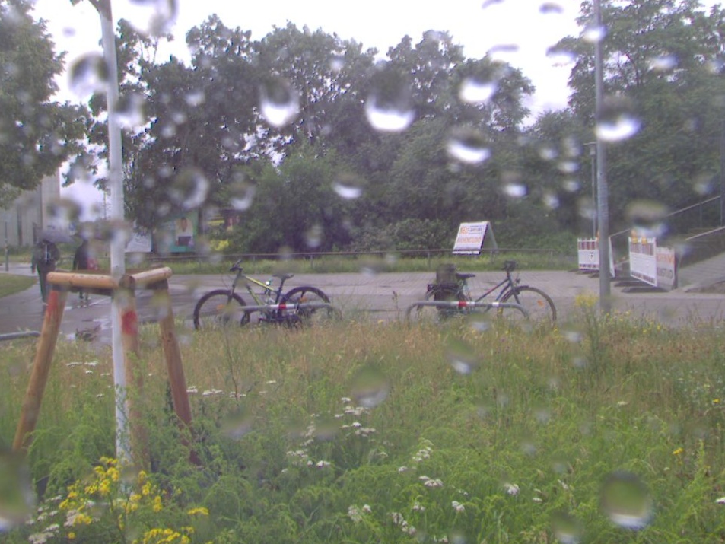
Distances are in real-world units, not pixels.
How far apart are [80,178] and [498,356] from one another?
4540 centimetres

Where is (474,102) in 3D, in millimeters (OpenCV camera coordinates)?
(6472, -9548, 44033)

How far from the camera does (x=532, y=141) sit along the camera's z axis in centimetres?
4602

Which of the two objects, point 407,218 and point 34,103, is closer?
point 34,103

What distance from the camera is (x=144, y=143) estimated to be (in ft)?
159

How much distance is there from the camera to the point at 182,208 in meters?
54.0

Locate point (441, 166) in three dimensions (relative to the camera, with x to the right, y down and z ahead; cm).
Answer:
(494, -645, 4769)

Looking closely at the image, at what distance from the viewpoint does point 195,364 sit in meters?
6.78

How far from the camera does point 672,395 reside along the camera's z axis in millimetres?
5366

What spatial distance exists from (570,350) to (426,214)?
1507 inches

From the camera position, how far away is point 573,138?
42.4 meters

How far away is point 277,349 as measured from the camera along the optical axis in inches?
298

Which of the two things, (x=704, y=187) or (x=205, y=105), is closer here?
(x=704, y=187)

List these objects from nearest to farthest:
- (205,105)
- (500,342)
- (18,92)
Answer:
(500,342) → (18,92) → (205,105)

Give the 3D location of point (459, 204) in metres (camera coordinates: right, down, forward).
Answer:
(5.93, -4.00, 46.22)

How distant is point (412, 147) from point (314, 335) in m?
37.1

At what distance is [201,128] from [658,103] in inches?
1070

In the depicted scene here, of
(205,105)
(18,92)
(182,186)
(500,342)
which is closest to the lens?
(500,342)

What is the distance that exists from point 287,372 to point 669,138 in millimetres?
37252

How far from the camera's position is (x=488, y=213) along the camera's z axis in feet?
138

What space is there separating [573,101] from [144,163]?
1062 inches

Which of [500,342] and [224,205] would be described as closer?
[500,342]

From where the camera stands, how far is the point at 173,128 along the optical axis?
1997 inches
